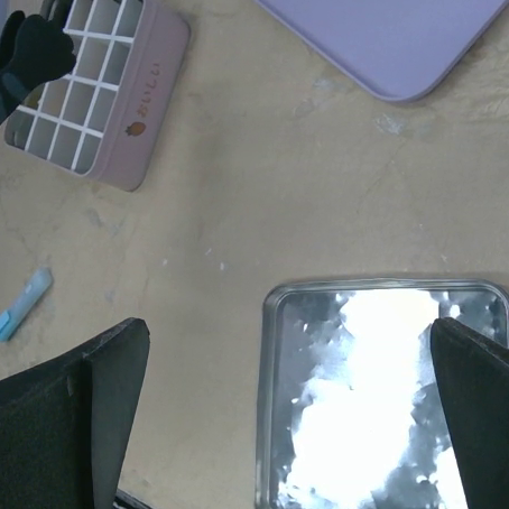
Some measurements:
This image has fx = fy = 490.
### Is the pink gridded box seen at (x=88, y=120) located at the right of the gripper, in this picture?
nope

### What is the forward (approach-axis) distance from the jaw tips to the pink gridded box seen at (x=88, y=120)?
around 33.1 centimetres

